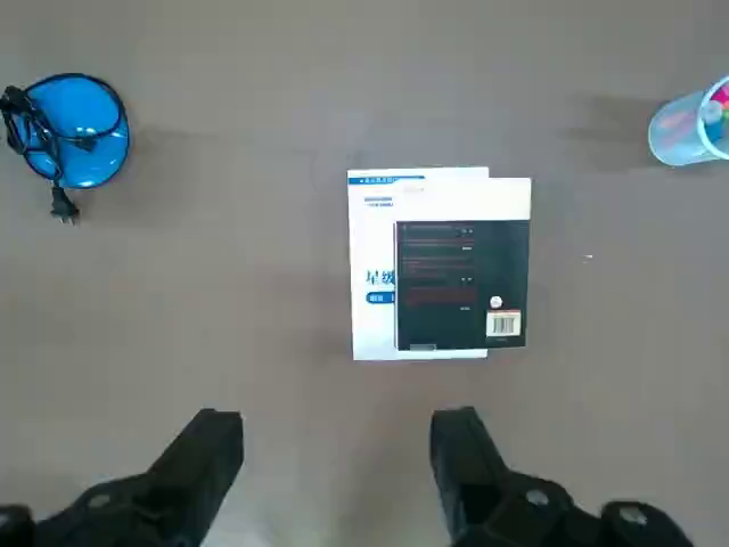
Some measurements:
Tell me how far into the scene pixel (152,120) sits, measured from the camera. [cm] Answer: 56.7 cm.
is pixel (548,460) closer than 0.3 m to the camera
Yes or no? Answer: No.
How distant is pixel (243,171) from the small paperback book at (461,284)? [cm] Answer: 31.7 cm.
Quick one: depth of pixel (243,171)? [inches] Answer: 22.7 in.
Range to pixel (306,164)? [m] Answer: 0.574 m.
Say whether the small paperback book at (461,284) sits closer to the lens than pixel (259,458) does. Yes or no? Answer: Yes.
